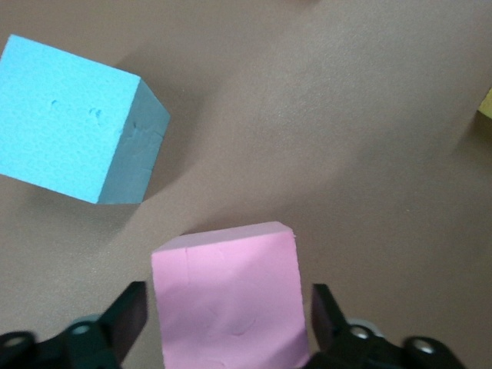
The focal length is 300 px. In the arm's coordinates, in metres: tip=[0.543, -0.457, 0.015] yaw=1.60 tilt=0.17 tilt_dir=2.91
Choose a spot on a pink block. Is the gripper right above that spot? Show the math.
Pink block: pixel (227, 297)
Going straight down, the gripper lands at: (229, 300)
Offset right in the picture ≈ -0.001 m
Offset up in the picture ≈ 0.012 m
Picture right, in the arm's axes = (cos(yaw), sin(yaw)) = (cos(1.60), sin(1.60)) = (-0.029, 1.000)
Picture up, in the arm's axes = (-sin(yaw), cos(yaw)) = (-1.000, -0.029)
Move = offset right · picture right + offset up · picture up = -0.001 · (-0.029, 1.000) + 0.012 · (-1.000, -0.029) = (-0.012, -0.001) m
New position = tip + move = (0.543, -0.457) + (-0.012, -0.001) = (0.531, -0.458) m
Length of the move = √((-0.012)² + (-0.001)²) = 0.012 m
Lined up (within 0.02 m)? 0.012 < 0.02, so yes
